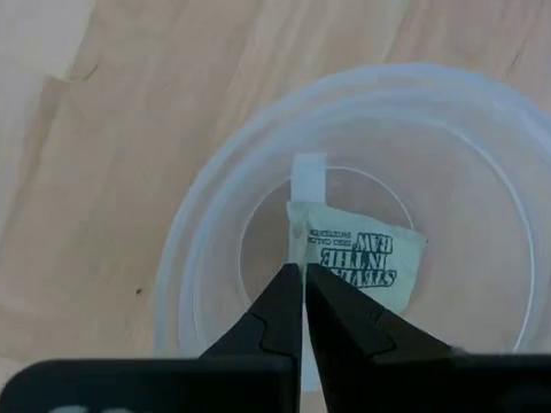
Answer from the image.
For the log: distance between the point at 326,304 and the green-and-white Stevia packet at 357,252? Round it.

0.05m

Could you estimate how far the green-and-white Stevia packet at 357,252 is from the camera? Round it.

0.13m

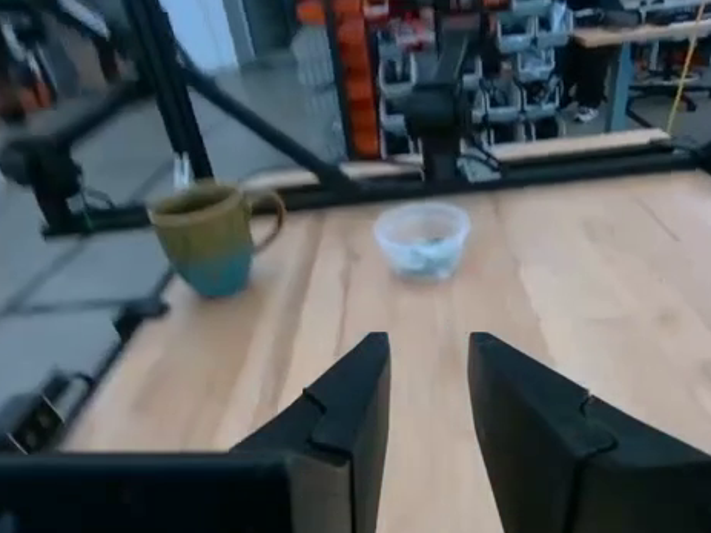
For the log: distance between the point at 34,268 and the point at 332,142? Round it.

1.54m

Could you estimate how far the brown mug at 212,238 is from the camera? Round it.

0.52m

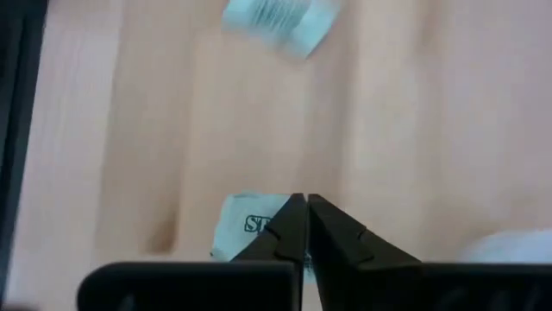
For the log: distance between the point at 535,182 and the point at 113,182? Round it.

0.24m

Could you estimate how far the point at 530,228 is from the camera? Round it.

0.16m

